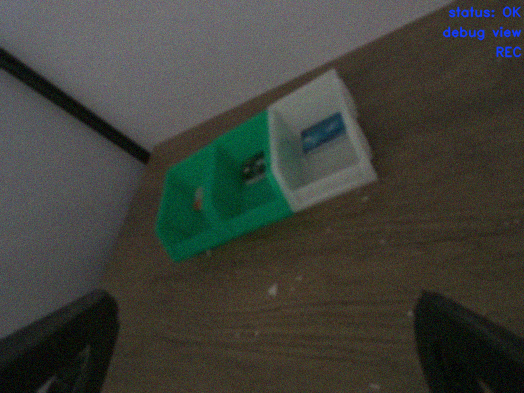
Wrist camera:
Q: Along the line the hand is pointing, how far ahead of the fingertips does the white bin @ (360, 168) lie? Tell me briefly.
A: 30.1 centimetres forward.
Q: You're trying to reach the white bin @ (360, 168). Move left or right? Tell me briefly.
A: right
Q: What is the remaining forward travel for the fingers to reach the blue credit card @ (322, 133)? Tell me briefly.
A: Roughly 43.6 centimetres ahead of the tips.
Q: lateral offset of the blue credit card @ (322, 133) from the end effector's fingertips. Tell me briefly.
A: Probably 9.3 centimetres right.
